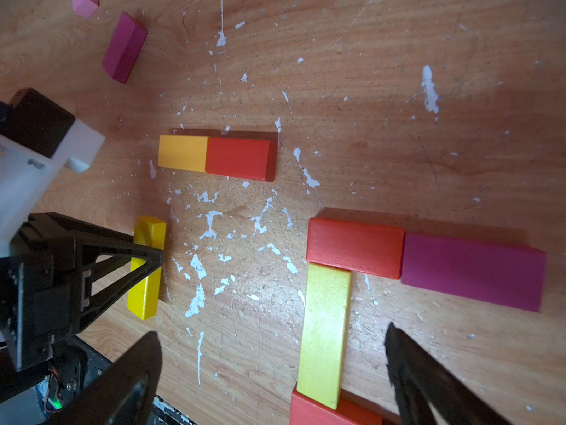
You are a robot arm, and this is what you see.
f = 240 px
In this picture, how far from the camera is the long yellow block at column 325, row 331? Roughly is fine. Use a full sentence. From where the picture was taken, the long yellow block at column 325, row 331 is about 166 mm away.
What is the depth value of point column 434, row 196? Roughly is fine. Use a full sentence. The camera's distance to point column 434, row 196 comes out to 149 mm.
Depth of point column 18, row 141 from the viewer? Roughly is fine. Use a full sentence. The image puts point column 18, row 141 at a depth of 139 mm.
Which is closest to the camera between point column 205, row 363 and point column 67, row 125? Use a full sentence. Checking point column 205, row 363 against point column 67, row 125, the one with less depth is point column 67, row 125.
